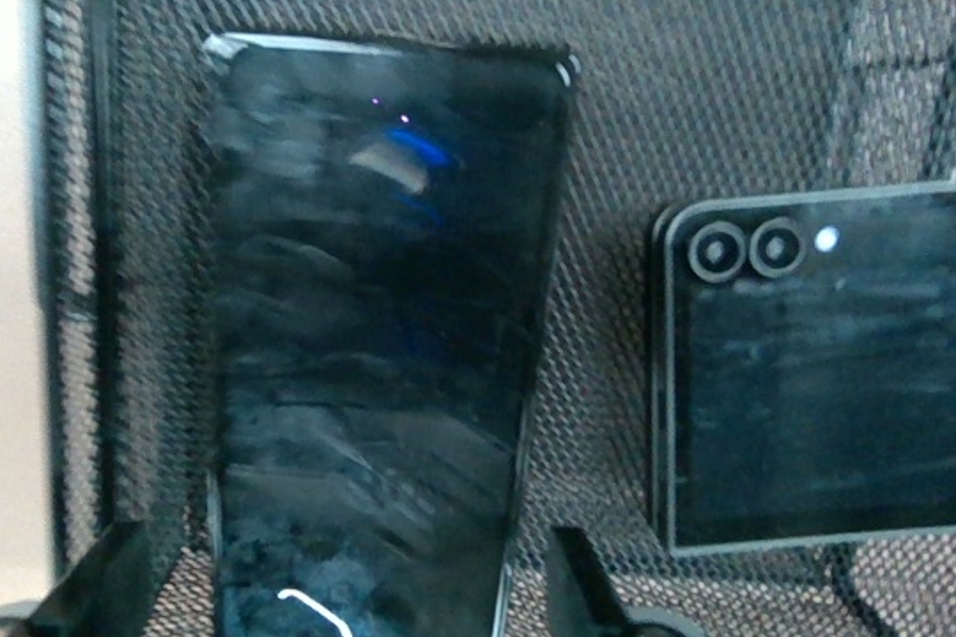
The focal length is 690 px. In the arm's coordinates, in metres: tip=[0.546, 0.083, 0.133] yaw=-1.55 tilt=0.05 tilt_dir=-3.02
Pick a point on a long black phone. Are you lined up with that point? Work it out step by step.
Long black phone: pixel (370, 370)
Going straight down, the gripper lands at: (354, 535)
Error right in the picture: about 0.005 m
Error up in the picture: about 0.042 m
Picture right, in the arm's axes = (cos(yaw), sin(yaw)) = (cos(-1.55), sin(-1.55)) = (0.021, -1.000)
Picture up, in the arm's axes = (-sin(yaw), cos(yaw)) = (1.000, 0.021)
Move = error right * picture right + error up * picture up = 0.005 * (0.021, -1.000) + 0.042 * (1.000, 0.021) = (0.042, -0.004) m
Goal = tip + move = (0.546, 0.083) + (0.042, -0.004) = (0.588, 0.079) m
Distance to move = sqrt(0.042^2 + (-0.004)^2) = 0.042 m
Lined up (within 0.02 m)? 0.042 >= 0.02, so no
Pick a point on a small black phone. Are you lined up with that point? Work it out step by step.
Small black phone: pixel (813, 363)
Going straight down, the gripper lands at: (354, 535)
Error right in the picture: about 0.103 m
Error up in the picture: about 0.045 m
Picture right, in the arm's axes = (cos(yaw), sin(yaw)) = (cos(-1.55), sin(-1.55)) = (0.021, -1.000)
Picture up, in the arm's axes = (-sin(yaw), cos(yaw)) = (1.000, 0.021)
Move = error right * picture right + error up * picture up = 0.103 * (0.021, -1.000) + 0.045 * (1.000, 0.021) = (0.047, -0.102) m
Goal = tip + move = (0.546, 0.083) + (0.047, -0.102) = (0.593, -0.019) m
Distance to move = sqrt(0.047^2 + (-0.102)^2) = 0.112 m
Lined up (within 0.02 m)? 0.112 >= 0.02, so no
